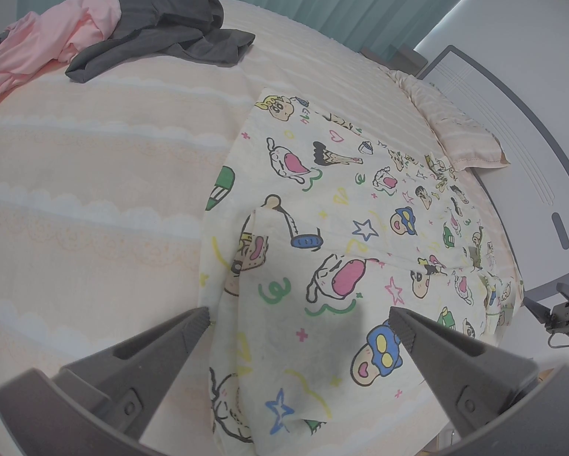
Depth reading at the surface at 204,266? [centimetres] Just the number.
10.5
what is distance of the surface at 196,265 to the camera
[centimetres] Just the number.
10.8
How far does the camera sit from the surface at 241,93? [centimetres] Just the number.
19.0
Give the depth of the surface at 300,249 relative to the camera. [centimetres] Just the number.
12.8
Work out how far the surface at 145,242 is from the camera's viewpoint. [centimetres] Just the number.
10.1
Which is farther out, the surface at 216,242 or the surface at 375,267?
surface at 375,267
